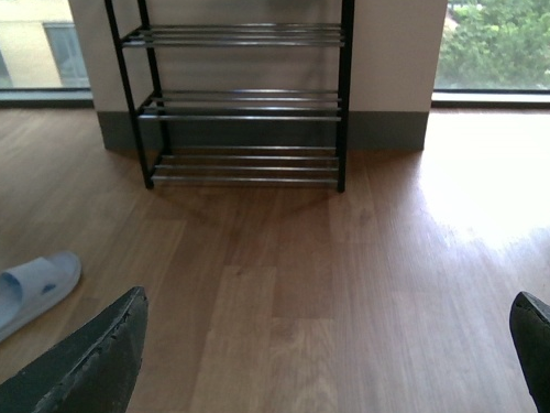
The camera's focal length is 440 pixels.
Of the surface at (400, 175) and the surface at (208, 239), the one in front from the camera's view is the surface at (208, 239).
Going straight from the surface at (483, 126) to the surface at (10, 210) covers 55.4 in.
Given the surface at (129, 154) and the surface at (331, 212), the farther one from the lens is the surface at (129, 154).
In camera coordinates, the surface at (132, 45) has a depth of 38.6 in.
